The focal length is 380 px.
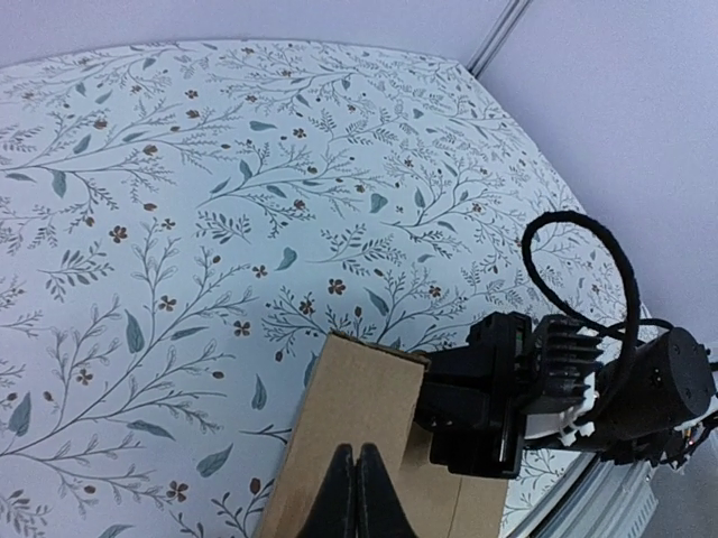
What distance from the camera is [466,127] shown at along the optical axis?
23.25 inches

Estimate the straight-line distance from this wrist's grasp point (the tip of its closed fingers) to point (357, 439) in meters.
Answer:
0.067

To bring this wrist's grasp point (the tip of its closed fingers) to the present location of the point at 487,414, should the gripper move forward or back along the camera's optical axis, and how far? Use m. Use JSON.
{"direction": "forward", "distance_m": 0.094}

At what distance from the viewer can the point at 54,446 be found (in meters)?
0.184

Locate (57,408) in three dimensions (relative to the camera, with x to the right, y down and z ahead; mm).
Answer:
(-208, 101, 198)

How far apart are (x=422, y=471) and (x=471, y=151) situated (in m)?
0.461

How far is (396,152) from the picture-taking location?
18.71 inches

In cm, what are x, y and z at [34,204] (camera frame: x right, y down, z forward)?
(-29.1, -5.3, 26.0)

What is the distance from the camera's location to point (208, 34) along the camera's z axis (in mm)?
471

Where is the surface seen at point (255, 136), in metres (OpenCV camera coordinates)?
(-0.111, -0.141, 0.400)

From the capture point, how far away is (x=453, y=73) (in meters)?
0.708

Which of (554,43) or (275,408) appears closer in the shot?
(275,408)

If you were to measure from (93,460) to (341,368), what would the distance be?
191mm

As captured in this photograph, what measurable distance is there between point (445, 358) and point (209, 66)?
0.463 m

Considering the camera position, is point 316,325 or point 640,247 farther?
point 640,247

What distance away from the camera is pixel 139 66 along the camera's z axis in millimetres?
394

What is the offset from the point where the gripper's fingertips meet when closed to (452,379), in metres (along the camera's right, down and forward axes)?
(0.053, 0.011, 0.108)

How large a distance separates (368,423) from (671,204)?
2.233ft

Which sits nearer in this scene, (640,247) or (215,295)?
(215,295)

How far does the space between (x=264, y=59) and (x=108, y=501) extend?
0.546 meters

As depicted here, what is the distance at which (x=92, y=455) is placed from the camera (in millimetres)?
194

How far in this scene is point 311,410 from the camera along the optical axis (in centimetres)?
15.7

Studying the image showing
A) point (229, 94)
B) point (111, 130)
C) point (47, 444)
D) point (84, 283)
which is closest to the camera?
point (47, 444)

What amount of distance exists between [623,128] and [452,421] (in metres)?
0.668

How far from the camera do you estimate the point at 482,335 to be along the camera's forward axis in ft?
0.731

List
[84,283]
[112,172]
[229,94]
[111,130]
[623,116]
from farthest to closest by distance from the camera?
[623,116] > [229,94] > [111,130] > [112,172] > [84,283]

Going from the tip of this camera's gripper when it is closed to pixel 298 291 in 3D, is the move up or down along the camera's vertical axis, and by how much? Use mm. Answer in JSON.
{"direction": "up", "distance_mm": 28}
